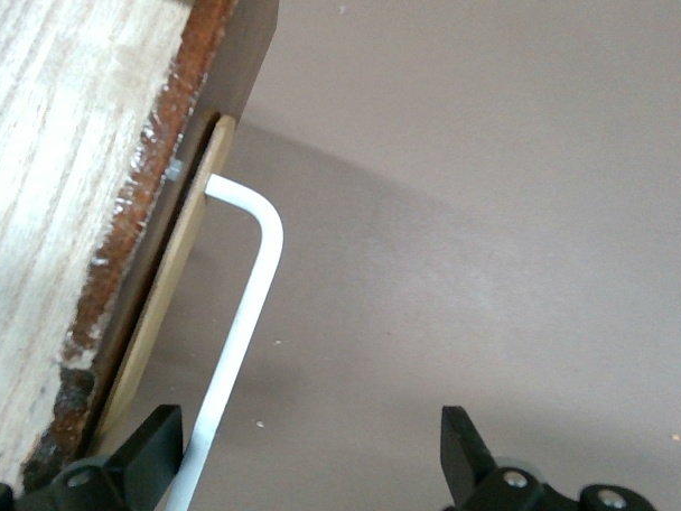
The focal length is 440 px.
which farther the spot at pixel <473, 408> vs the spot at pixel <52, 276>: The spot at pixel <473, 408>.
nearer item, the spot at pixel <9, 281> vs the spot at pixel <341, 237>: The spot at pixel <9, 281>.
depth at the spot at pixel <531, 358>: 31.3 cm.
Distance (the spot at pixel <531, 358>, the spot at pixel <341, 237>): 16.4 cm.
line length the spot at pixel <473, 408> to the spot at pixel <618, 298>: 14.1 cm.
